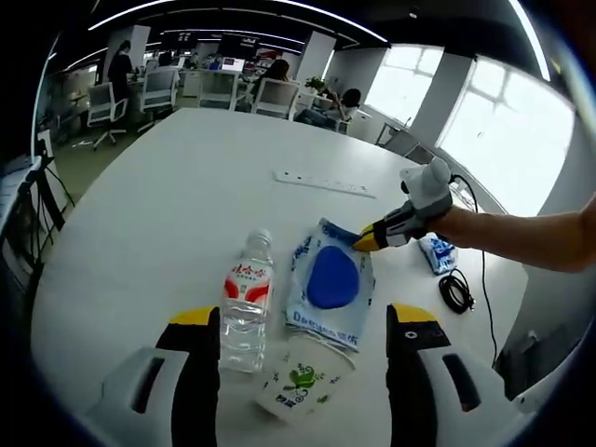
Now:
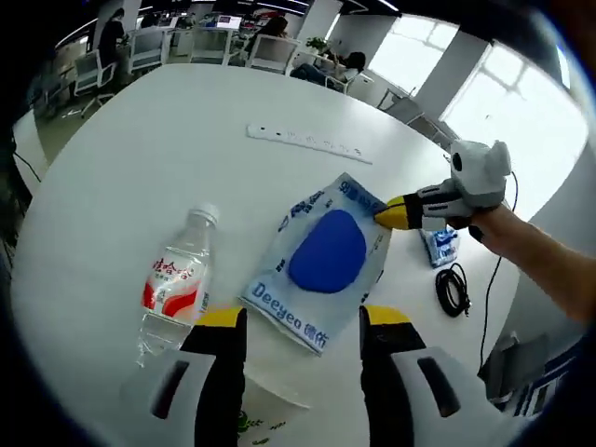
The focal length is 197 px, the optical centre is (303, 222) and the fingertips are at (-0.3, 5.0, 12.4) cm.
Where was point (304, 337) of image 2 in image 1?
[341, 341]
